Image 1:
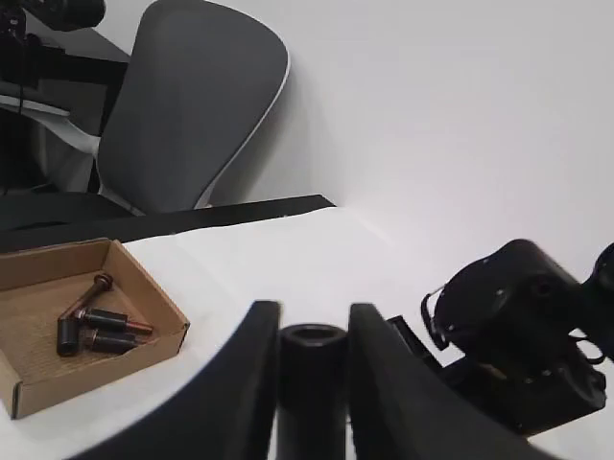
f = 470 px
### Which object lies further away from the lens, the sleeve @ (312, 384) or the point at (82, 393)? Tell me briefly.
the point at (82, 393)

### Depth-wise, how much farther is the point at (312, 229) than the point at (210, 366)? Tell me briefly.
0.727 meters, approximately.

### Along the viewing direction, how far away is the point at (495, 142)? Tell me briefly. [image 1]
Around 0.737 meters.

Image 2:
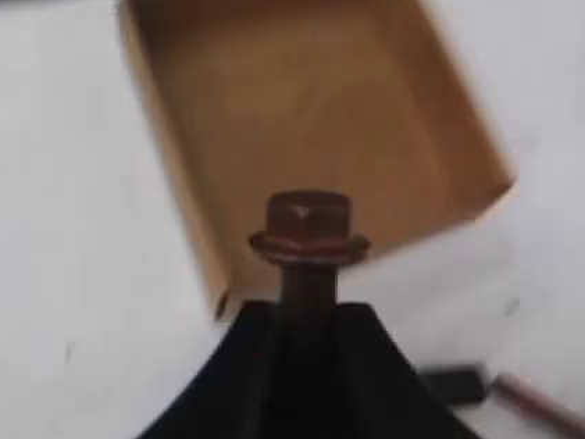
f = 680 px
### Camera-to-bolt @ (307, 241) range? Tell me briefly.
Approximately 0.112 meters.

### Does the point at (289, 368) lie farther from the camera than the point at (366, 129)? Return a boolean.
False

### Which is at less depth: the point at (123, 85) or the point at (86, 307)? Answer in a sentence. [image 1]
It's the point at (86, 307).

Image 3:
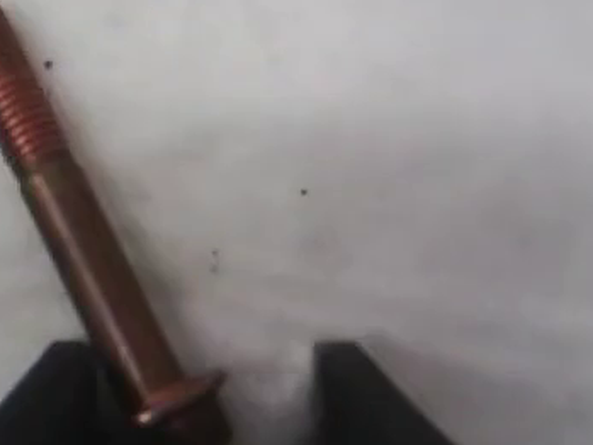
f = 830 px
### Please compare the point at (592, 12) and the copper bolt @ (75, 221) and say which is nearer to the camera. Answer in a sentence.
The copper bolt @ (75, 221) is nearer.

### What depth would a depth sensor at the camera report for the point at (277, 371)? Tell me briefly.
Around 0.128 meters.

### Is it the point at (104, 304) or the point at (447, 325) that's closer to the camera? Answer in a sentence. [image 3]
It looks like the point at (104, 304) is nearer.

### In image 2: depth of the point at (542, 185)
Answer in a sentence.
That's 0.371 meters.

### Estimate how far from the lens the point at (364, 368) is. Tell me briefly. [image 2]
0.093 meters.

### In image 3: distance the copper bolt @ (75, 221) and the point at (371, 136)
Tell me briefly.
~0.048 meters

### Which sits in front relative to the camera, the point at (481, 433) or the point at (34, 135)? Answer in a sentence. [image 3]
That's the point at (34, 135).

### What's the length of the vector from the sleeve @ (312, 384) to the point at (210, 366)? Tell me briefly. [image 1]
About 0.028 meters apart.

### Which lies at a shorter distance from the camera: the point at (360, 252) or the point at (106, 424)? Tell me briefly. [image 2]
The point at (360, 252), it seems.

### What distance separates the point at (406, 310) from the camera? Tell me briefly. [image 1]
0.682 meters, roughly.

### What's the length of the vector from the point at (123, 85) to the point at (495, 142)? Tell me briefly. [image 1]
Straight line: 0.916 meters.

